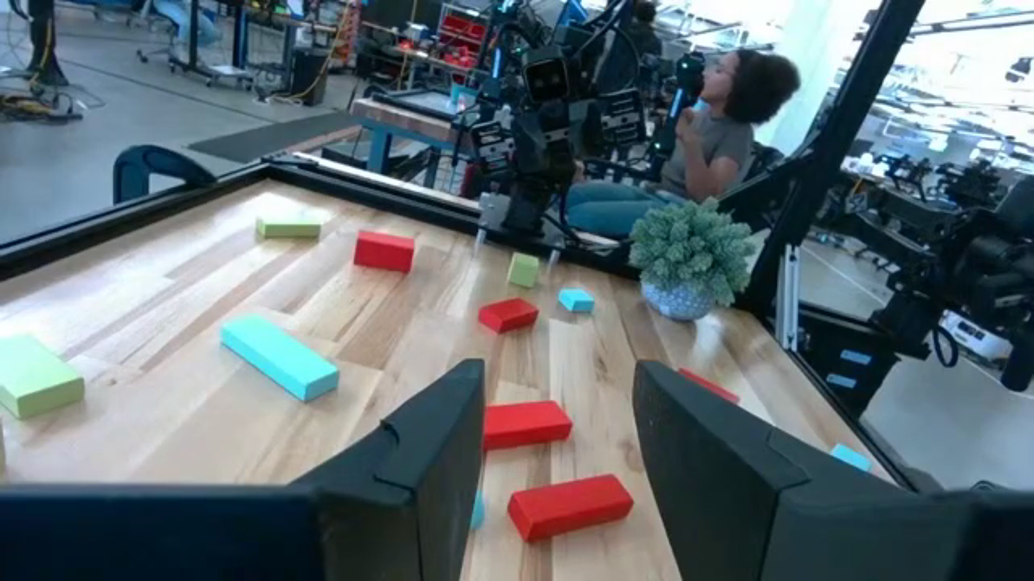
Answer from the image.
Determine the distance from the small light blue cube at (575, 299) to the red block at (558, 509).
32.1 cm
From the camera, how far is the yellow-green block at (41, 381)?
27.9 cm
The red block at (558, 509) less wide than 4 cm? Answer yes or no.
Yes
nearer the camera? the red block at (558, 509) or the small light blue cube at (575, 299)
The red block
